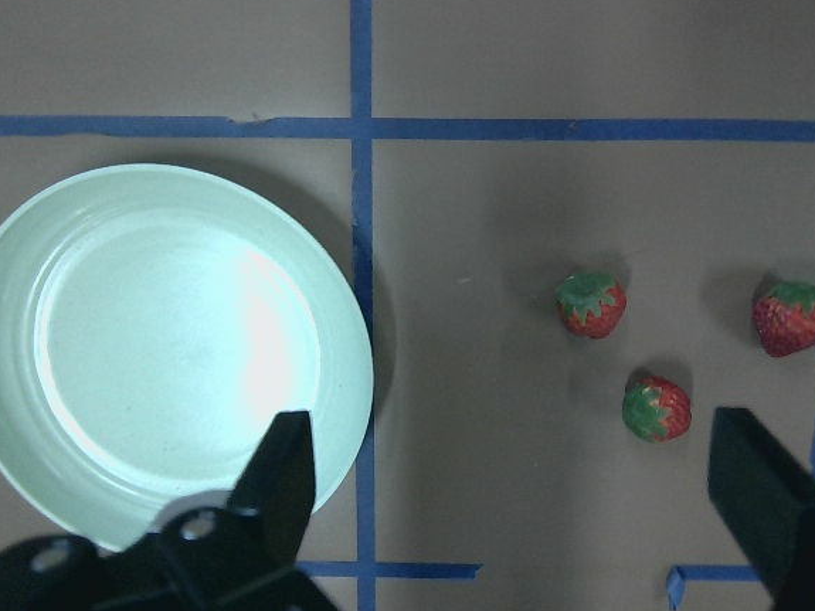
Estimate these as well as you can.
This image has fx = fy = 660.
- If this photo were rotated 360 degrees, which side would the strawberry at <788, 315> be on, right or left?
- right
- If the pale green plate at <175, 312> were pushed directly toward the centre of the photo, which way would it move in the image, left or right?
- right
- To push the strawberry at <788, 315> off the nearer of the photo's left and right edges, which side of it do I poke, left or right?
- left
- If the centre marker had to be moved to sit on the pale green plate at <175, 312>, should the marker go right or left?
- left
